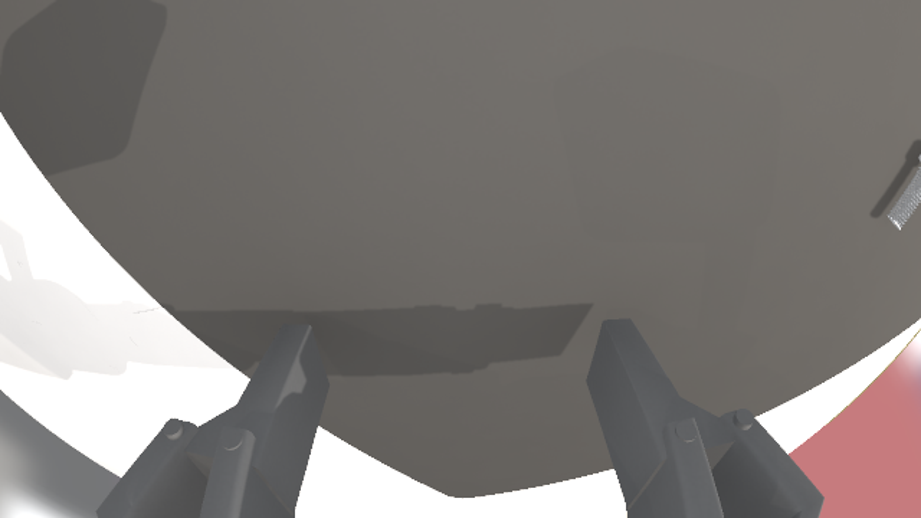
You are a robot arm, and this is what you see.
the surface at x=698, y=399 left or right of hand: right
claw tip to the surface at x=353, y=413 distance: 6.7 centimetres
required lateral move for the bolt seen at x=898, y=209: right
